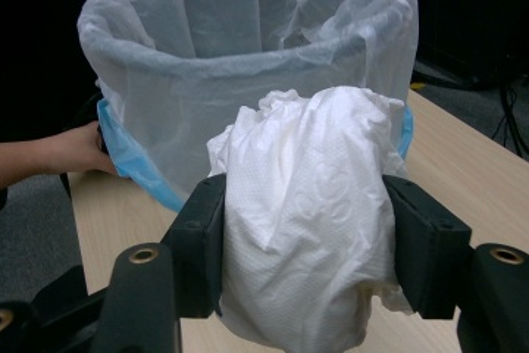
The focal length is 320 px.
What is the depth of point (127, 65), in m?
0.18
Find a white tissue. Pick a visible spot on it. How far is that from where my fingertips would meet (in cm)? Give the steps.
Where the fingertips would meet: pixel (300, 194), depth ~ 11.2 cm
White tissue: pixel (304, 153), depth ~ 8.3 cm
Forward = object depth - fingertip depth = 8.3 - 11.2 = -2.9 cm
Right of the fingertips ~ -0.1 cm
Down from the fingertips ~ -1.2 cm
Total distance = sqrt(forward**2 + right**2 + down**2) = sqrt((-2.9)**2 + (-0.1)**2 + (-1.2)**2) = 3.1 cm
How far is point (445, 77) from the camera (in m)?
1.68
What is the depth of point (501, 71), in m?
1.52
